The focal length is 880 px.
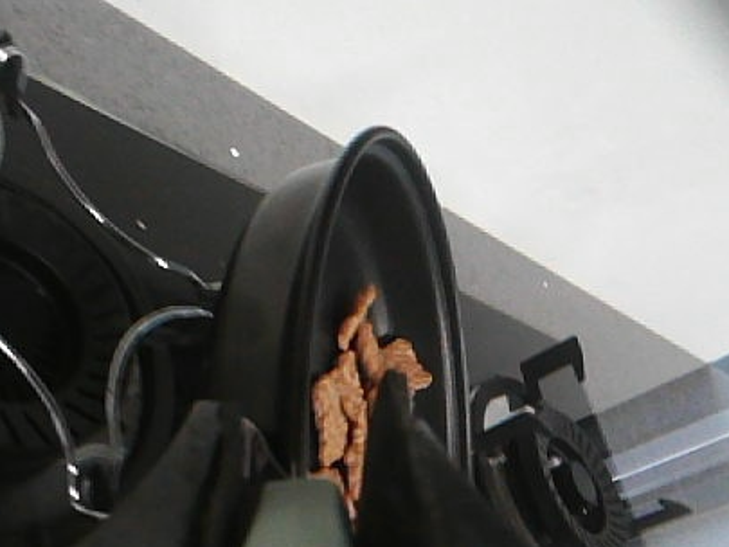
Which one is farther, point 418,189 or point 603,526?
point 603,526

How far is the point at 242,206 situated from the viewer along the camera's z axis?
54.6 cm

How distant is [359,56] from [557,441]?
0.999 feet

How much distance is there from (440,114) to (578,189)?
0.596 feet

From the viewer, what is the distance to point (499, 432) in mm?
605

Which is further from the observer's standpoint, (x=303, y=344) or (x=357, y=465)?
(x=357, y=465)

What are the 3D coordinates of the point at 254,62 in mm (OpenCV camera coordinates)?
(-74, -142, 588)

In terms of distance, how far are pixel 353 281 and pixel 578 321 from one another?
0.688 metres

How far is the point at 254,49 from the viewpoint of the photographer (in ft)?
1.898

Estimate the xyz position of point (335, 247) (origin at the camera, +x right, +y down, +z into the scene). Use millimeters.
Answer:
(-9, -8, 262)

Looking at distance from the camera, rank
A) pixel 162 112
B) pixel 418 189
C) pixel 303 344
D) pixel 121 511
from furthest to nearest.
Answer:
pixel 162 112
pixel 418 189
pixel 303 344
pixel 121 511

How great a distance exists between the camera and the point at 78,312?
0.344 meters

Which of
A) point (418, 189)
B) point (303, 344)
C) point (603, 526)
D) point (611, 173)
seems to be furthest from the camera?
point (611, 173)

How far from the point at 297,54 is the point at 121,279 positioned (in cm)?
27.0

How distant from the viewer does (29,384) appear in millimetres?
308

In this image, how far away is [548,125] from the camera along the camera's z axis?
2.299ft

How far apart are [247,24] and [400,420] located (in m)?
0.484

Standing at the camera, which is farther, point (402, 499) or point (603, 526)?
point (603, 526)

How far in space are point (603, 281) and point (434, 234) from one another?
686 millimetres

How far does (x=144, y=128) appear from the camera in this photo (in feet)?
1.685

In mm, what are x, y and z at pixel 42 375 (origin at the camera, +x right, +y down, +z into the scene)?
(-120, 38, 323)

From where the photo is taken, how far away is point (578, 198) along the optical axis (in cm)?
79.6

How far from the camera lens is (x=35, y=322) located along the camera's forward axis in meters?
0.334
